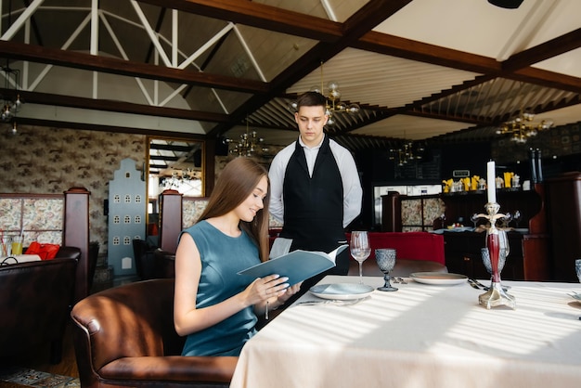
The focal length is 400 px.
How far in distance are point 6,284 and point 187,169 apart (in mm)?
8751

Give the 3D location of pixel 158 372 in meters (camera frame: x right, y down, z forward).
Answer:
(-0.37, 0.51, 1.14)

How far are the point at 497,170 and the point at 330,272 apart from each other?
492 centimetres

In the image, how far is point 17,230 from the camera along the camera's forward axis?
363 cm

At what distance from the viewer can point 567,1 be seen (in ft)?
16.7

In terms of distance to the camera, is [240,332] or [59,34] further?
[59,34]

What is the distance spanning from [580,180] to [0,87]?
9748 millimetres

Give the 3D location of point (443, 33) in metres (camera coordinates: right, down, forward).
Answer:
(2.09, -2.19, 5.53)

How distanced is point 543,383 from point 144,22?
278 inches

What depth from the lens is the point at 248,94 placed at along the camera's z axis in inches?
318

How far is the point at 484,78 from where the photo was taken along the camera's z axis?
21.7ft

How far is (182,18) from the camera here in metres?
8.15

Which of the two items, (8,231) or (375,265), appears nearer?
(375,265)

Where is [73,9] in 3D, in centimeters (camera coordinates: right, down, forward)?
(-450, -382, 838)

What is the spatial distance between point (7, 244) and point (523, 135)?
8.65m

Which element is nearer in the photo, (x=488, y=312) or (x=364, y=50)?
(x=488, y=312)

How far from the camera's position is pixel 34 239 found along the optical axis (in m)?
3.72

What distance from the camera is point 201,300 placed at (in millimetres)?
1387

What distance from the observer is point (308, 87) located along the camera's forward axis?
23.8ft

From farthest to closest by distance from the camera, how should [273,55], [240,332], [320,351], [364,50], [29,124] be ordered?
[29,124]
[273,55]
[364,50]
[240,332]
[320,351]

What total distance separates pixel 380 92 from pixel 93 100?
5.63 meters

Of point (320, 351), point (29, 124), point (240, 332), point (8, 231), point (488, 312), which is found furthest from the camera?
point (29, 124)

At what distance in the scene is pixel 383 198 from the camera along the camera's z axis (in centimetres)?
681
